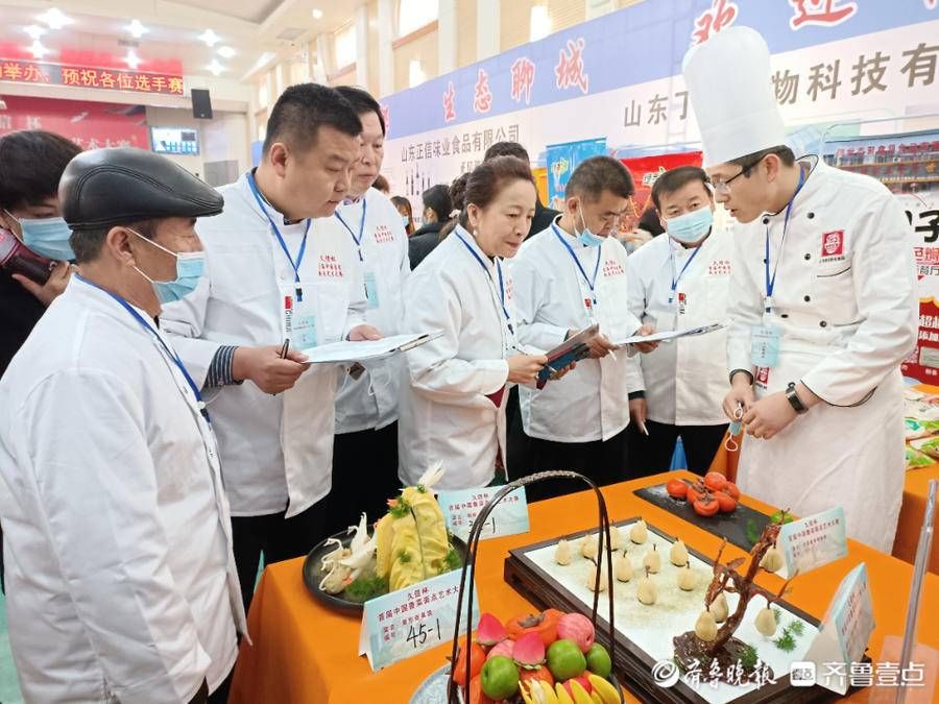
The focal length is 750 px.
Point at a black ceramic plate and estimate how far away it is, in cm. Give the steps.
Location: (339, 598)
Endpoints: (304, 581), (464, 548)
Span in pixels = √((464 − 304)² + (581 − 548)²) = 163 px
Physical span ≈ 29.5 cm
Depth = focal length × physical span ÷ span in pixels = 750 × 29.5 ÷ 163 = 135.7 cm
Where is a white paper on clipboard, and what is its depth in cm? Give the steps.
Location: (366, 348)
Endpoints: (307, 358), (442, 334)
Span in pixels = √((442 − 307)² + (358 − 334)²) = 137 px
Physical span ≈ 28.8 cm
Depth = focal length × physical span ÷ span in pixels = 750 × 28.8 ÷ 137 = 157.7 cm
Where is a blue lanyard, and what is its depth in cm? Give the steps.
Location: (160, 340)
Endpoints: (79, 274), (210, 421)
Span in pixels = √((210 − 79)² + (421 − 274)²) = 197 px
Physical span ≈ 33.5 cm
Depth = focal length × physical span ÷ span in pixels = 750 × 33.5 ÷ 197 = 127.5 cm
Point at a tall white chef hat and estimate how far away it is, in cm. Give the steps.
Location: (733, 95)
Endpoints: (724, 29), (742, 155)
Span in pixels = √((742 − 724)² + (155 − 29)²) = 127 px
Physical span ≈ 30.4 cm
Depth = focal length × physical span ÷ span in pixels = 750 × 30.4 ÷ 127 = 179.5 cm
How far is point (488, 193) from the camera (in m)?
1.91
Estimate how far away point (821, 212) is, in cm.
170.7
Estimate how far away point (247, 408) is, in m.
1.68
